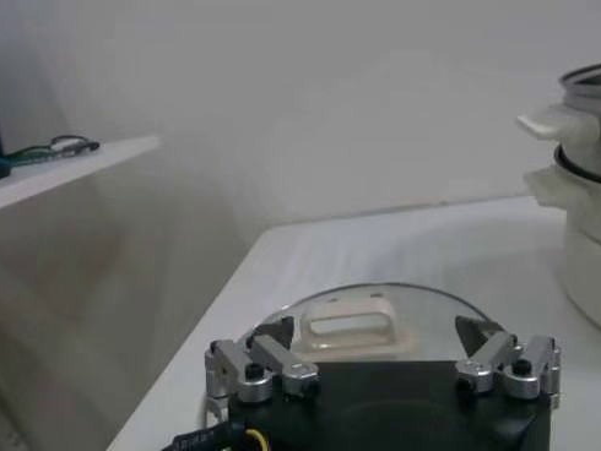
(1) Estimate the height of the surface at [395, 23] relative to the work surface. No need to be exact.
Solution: 12 inches
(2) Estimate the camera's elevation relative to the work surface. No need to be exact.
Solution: 11 inches
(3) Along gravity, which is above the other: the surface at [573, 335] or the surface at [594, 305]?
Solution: The surface at [594, 305]
